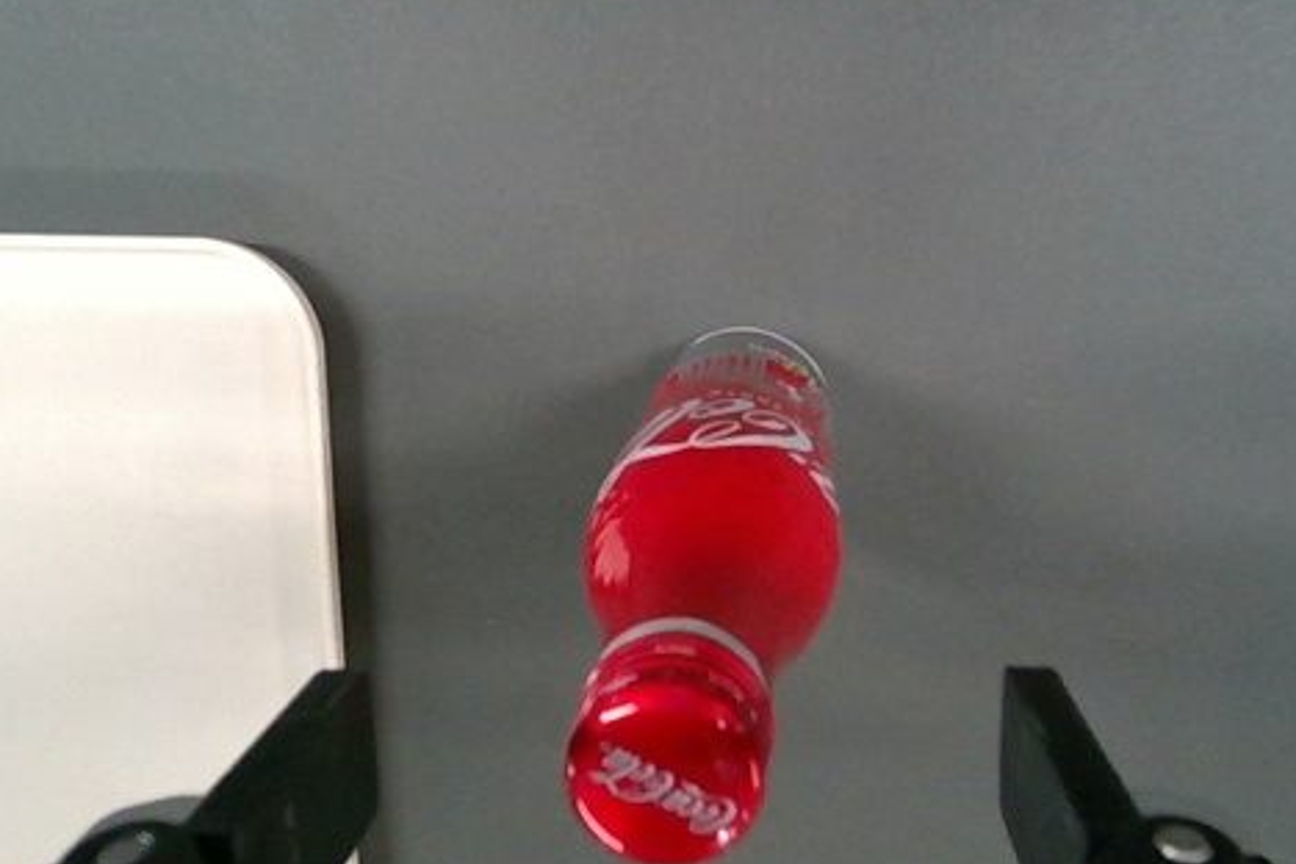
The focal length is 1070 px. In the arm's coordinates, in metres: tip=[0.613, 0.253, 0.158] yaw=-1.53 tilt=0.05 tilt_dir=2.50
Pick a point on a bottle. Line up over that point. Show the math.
Bottle: pixel (707, 574)
Spot straight below the gripper: (676, 689)
Error right in the picture ~ 0.002 m
Error up in the picture ~ 0.006 m
Picture right, in the arm's axes = (cos(yaw), sin(yaw)) = (cos(-1.53), sin(-1.53)) = (0.041, -0.999)
Picture up, in the arm's axes = (-sin(yaw), cos(yaw)) = (0.999, 0.041)
Move = error right * picture right + error up * picture up = 0.002 * (0.041, -0.999) + 0.006 * (0.999, 0.041) = (0.006, -0.002) m
Target = tip + move = (0.613, 0.253) + (0.006, -0.002) = (0.619, 0.251) m
Distance to move = sqrt(0.006**2 + (-0.002)**2) = 0.006 m
Lined up before the move (within 0.02 m)? 0.006 < 0.02, so yes
